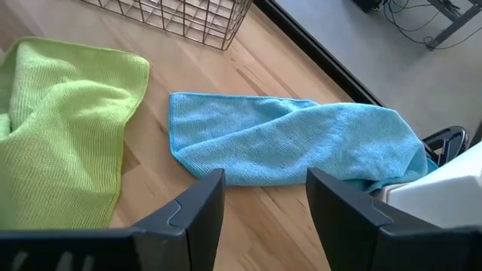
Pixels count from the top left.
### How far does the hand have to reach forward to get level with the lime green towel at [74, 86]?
around 15.0 cm

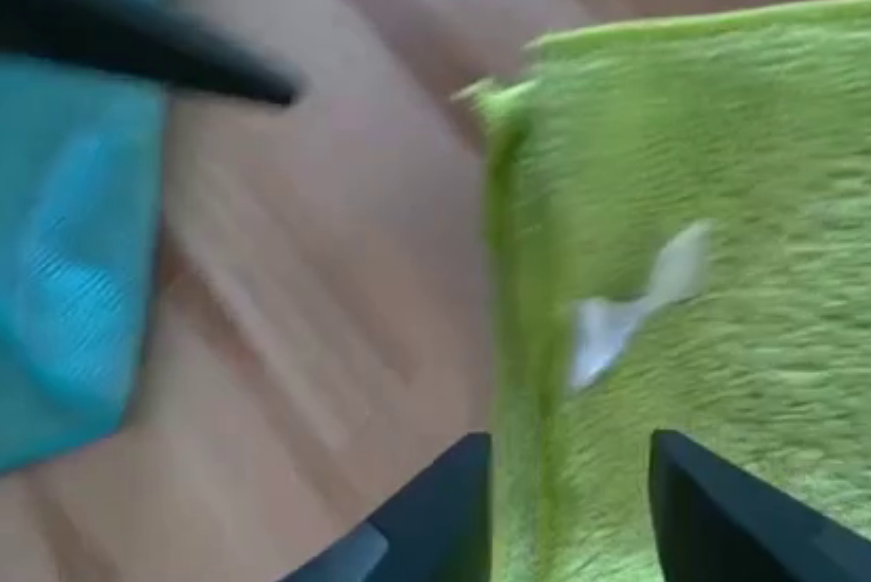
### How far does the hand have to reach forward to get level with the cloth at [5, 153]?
around 13.0 cm

